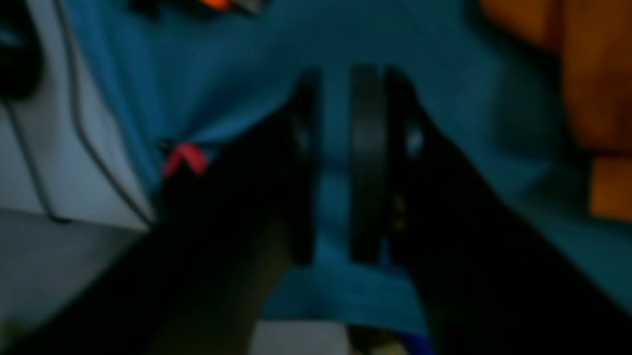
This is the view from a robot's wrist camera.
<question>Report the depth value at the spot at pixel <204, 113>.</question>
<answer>21.1 cm.</answer>
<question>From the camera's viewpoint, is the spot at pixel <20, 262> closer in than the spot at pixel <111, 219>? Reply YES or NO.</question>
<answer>NO.</answer>
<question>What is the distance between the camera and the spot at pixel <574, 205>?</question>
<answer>12.9 cm.</answer>
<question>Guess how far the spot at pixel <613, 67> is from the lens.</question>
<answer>10.8 cm.</answer>
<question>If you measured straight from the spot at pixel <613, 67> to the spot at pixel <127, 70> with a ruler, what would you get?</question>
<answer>20.7 cm.</answer>
